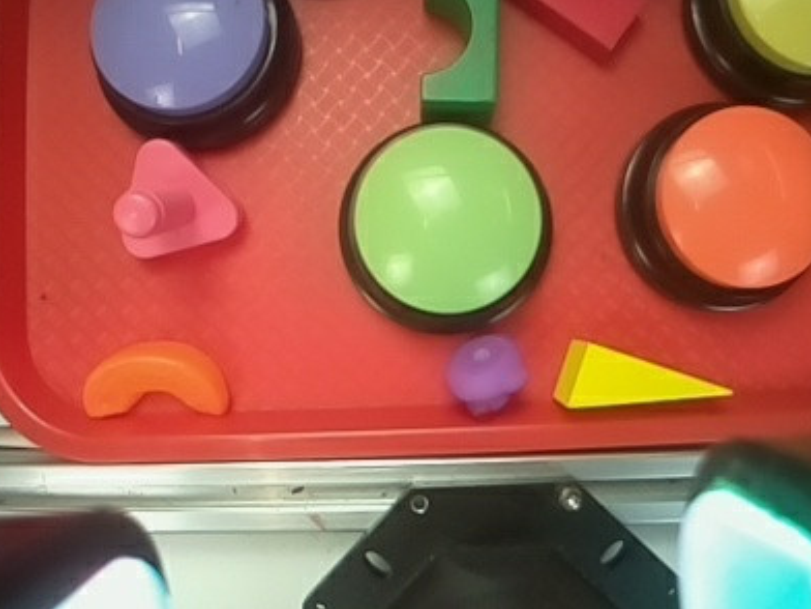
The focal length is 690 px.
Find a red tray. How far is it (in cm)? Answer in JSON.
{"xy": [36, 400], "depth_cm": 27.3}
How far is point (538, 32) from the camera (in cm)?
29.4
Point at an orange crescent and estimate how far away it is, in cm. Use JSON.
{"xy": [160, 386], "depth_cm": 27.1}
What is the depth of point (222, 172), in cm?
28.7
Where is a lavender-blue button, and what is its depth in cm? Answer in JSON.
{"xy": [183, 30], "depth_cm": 25.6}
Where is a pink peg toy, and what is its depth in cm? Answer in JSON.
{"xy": [172, 204], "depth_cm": 26.4}
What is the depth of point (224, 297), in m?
0.285
